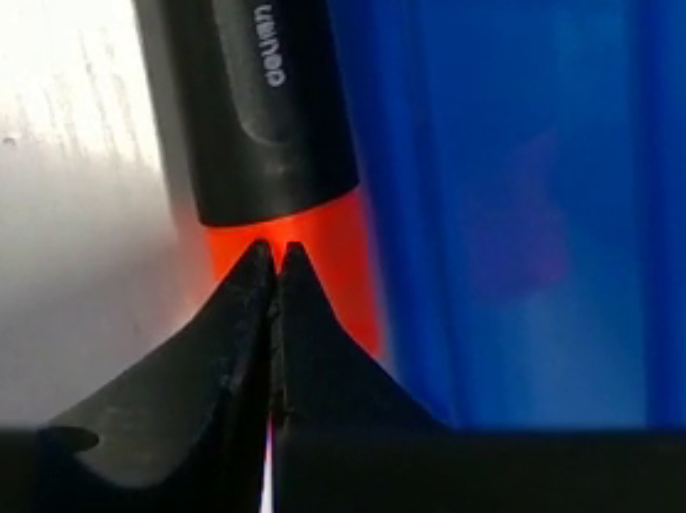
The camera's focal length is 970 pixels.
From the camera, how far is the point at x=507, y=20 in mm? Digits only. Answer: 116
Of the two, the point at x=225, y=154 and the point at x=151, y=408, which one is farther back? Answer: point at x=225, y=154
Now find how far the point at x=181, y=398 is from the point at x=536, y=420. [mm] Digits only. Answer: 69
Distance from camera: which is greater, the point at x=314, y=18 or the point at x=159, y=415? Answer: point at x=314, y=18
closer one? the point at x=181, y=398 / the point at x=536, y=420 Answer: point at x=181, y=398
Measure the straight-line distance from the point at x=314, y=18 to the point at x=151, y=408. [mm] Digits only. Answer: 79
